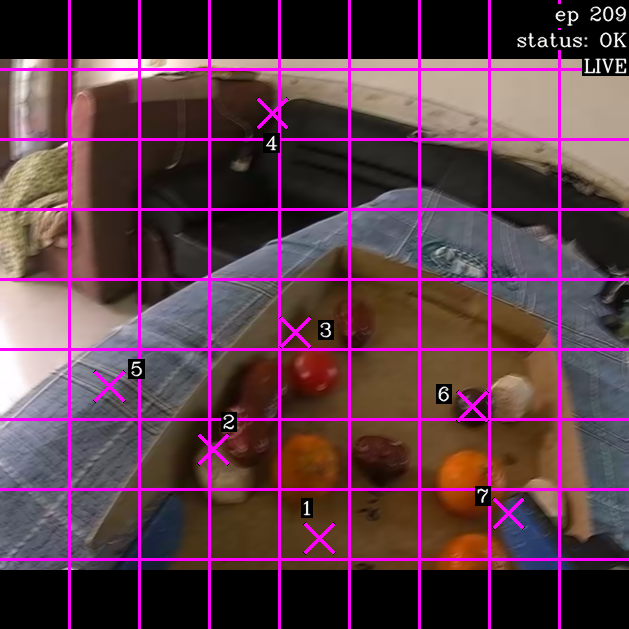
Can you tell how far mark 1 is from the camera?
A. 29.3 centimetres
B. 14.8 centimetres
B

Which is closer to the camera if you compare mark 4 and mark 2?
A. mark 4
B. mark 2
B

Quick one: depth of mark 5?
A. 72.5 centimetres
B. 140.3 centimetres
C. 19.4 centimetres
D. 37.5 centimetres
C

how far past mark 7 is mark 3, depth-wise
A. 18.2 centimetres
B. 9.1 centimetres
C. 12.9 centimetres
A

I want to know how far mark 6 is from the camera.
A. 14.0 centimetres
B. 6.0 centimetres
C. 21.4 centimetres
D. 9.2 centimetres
C

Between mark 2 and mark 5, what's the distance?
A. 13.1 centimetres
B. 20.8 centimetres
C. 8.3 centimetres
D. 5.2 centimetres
C

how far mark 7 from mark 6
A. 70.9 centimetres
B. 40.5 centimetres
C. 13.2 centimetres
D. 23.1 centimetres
C

